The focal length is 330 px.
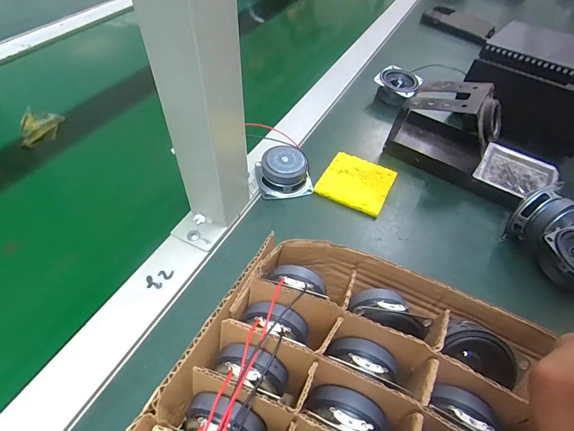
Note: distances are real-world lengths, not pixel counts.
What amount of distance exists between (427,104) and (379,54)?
22.9 centimetres

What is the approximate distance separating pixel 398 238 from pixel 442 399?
0.466ft

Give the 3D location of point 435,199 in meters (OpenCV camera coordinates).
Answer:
(0.147, -0.016, 0.327)

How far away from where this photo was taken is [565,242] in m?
0.271

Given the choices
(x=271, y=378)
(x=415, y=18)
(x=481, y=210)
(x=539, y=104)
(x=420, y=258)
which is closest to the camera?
(x=271, y=378)

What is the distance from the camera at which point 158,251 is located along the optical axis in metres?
0.274

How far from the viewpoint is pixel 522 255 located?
0.288 m

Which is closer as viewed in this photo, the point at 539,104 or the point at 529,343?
the point at 529,343

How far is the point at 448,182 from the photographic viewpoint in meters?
0.339

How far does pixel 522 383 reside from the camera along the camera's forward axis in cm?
19.5

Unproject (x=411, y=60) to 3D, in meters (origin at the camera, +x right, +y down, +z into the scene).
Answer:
(0.251, -0.312, 0.664)

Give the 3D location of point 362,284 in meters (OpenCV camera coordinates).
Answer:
(0.055, 0.050, 0.239)

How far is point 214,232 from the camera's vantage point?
11.23 inches

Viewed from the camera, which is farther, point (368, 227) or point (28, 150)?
point (28, 150)

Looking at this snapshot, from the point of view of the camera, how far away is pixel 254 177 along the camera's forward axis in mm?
330

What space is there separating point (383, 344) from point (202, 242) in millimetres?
164

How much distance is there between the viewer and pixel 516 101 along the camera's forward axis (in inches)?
14.92

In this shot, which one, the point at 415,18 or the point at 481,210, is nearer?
the point at 481,210

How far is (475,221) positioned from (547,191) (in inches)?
2.36

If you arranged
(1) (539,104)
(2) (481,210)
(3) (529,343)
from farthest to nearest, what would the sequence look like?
1. (1) (539,104)
2. (2) (481,210)
3. (3) (529,343)

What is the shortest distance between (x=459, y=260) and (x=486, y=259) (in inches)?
0.97

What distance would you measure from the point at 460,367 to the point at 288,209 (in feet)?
0.601

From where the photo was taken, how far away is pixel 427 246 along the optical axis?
0.290 metres
